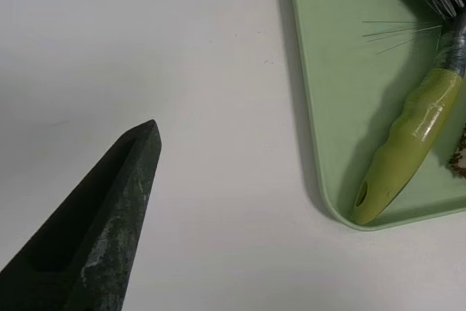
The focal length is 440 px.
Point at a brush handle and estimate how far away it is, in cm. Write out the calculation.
Pixel: (398, 157)
Opposite edges: (396, 120), (433, 142)
Size in pixels = sqrt((433 - 396)**2 + (142 - 120)**2) = 43 px
Real size ~ 2.7 cm
Depth = focal length * real size / size in pixels = 440 * 2.7 / 43 = 27.6 cm
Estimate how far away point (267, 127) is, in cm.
28.6
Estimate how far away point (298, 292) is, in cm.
28.7
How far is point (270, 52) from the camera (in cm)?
28.8
